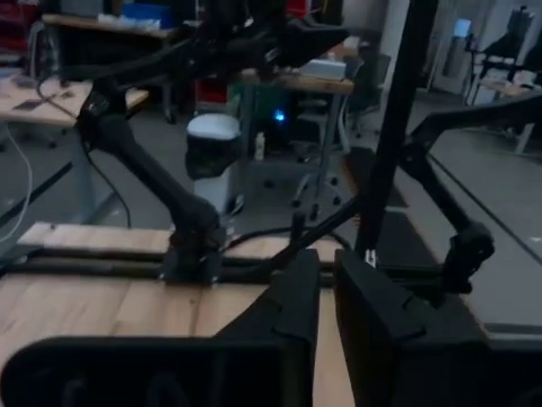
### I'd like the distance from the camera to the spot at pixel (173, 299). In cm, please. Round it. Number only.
75

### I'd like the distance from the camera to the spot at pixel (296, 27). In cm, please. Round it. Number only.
52

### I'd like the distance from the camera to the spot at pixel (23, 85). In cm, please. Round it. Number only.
265

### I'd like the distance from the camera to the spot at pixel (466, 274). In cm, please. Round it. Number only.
82

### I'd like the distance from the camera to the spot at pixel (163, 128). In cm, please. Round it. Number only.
433

